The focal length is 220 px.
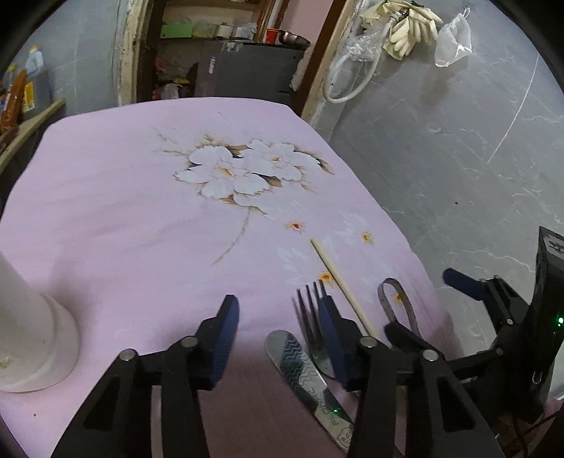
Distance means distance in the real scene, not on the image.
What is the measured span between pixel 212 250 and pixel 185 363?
9.0 centimetres

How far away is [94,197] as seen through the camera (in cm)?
14.1

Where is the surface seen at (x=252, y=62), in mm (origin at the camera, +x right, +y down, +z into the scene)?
(-126, -890, 767)

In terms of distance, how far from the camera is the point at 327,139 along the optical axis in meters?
0.887

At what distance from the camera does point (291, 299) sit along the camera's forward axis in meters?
0.139

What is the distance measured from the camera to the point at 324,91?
661mm

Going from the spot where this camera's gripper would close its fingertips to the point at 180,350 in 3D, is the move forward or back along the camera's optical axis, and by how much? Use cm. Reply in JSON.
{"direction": "back", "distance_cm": 5.9}

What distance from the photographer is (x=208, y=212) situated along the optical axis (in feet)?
0.547

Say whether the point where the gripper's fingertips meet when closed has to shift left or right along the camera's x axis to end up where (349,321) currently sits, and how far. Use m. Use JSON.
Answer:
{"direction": "right", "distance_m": 0.033}

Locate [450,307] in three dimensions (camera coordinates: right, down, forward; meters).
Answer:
(0.539, 0.192, 0.501)

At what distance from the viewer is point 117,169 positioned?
16.8 centimetres

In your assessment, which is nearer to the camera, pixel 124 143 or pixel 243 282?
pixel 243 282

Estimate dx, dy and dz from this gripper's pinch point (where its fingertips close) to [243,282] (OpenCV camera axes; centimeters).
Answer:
(-2.2, -1.1, 0.7)

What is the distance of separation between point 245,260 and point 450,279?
19.7cm

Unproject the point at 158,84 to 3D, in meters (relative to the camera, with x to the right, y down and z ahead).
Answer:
(-0.895, -1.209, 1.096)

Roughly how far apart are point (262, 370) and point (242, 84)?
116.6 cm

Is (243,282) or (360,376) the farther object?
(243,282)

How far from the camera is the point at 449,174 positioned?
0.454 m

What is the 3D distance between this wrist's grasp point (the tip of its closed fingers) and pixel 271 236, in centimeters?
5.5

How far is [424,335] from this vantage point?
0.144 metres

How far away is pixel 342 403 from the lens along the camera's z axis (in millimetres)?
103

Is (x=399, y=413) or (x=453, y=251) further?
(x=453, y=251)

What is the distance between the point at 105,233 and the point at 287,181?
0.586ft

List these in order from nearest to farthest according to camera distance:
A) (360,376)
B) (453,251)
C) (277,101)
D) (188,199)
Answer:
(360,376), (188,199), (453,251), (277,101)

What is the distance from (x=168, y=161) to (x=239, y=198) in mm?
95

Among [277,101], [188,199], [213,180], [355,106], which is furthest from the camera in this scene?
[277,101]

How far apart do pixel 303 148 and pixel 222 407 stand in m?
0.297
